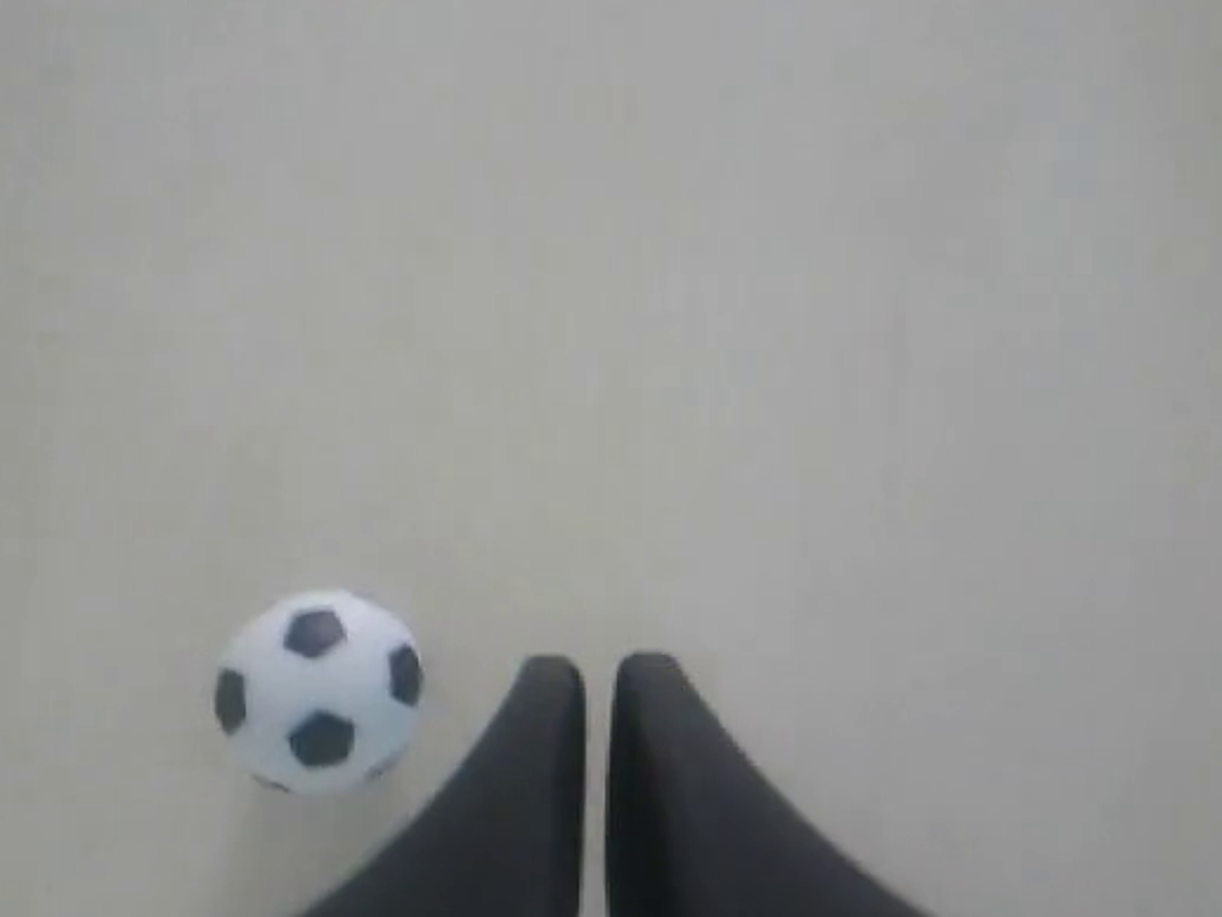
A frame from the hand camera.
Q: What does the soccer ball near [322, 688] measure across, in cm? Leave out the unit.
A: 3.3
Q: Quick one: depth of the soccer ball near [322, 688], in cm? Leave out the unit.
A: 18.6
